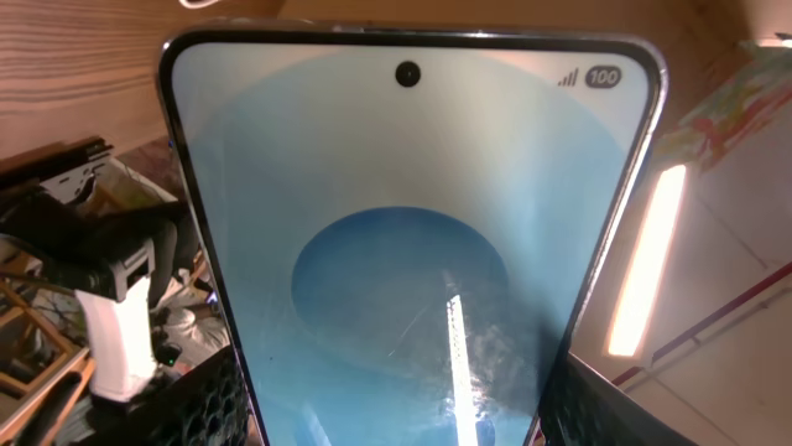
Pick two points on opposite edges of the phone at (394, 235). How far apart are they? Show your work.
Actual size ≈ 6.8 cm
Edges: (201, 235), (611, 235)
Size in the image = 611 - 201 = 410 px
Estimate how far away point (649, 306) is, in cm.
178.3
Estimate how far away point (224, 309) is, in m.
0.077
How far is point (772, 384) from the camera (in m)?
1.939
